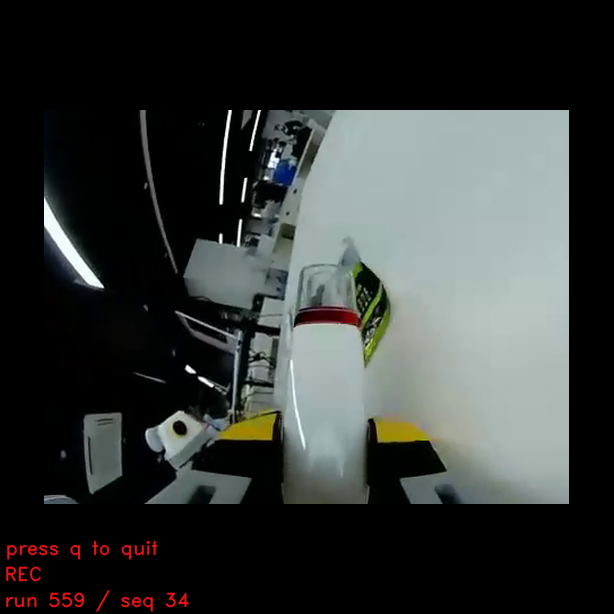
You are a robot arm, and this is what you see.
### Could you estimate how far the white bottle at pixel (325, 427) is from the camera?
9 cm, roughly.

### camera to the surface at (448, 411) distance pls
The surface at (448, 411) sits about 10 cm away.

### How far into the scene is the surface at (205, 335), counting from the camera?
About 95 cm.

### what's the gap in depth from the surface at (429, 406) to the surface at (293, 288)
That's about 58 cm.

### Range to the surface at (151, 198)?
Roughly 264 cm.

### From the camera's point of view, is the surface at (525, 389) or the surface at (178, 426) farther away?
That would be the surface at (178, 426).

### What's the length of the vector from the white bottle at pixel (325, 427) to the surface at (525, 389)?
Just about 8 cm.

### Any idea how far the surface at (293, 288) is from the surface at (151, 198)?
Straight line: 327 cm.

